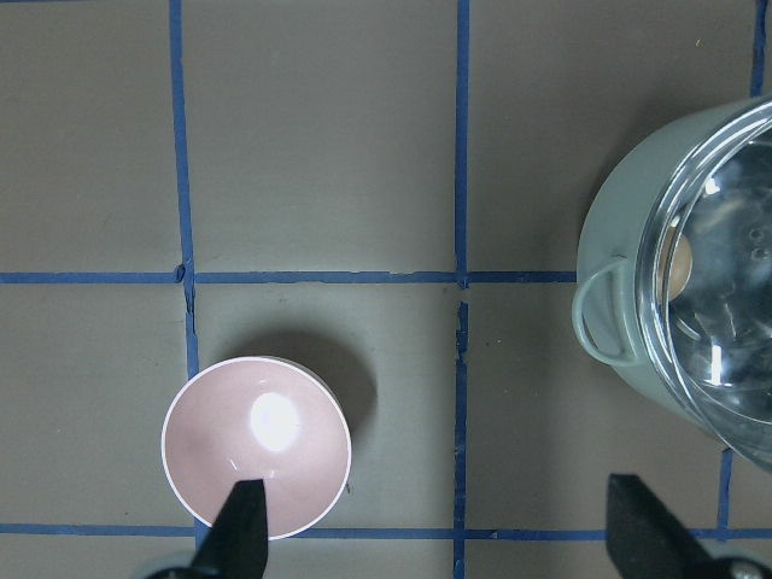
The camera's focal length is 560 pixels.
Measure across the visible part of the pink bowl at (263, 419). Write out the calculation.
True span ≈ 14.8 cm
Edges: (165, 424), (348, 464)
Span in pixels = √((348 - 165)² + (464 - 424)²) = 187 px
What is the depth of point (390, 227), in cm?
48.3
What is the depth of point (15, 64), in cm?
47.3
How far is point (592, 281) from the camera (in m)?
0.36
